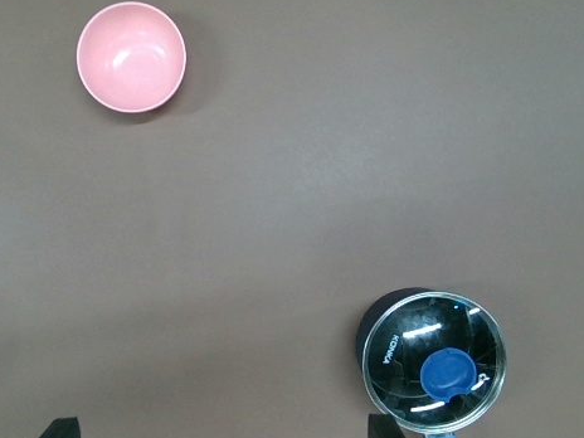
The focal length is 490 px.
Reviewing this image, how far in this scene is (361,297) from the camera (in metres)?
0.663

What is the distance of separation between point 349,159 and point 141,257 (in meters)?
0.310

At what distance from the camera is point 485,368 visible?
0.598 meters

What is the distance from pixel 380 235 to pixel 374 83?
0.665 ft

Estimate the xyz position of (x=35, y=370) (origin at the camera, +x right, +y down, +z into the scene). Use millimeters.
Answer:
(-358, 212, 643)

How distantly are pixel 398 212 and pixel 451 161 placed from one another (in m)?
0.097

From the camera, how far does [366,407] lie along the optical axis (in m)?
0.663

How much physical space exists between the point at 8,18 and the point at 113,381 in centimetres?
51.8

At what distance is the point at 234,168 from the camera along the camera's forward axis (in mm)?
658

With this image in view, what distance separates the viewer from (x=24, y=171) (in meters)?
0.646

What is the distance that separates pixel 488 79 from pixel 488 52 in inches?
1.42

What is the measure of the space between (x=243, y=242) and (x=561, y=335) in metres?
0.449

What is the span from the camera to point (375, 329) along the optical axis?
587 mm

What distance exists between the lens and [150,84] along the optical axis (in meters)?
0.648

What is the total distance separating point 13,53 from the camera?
0.647 m

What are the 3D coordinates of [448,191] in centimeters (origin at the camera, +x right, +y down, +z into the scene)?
(20.8, -3.5, 66.9)

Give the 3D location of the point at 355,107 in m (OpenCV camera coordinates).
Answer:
(0.083, -0.147, 0.665)

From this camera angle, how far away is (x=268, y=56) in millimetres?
661
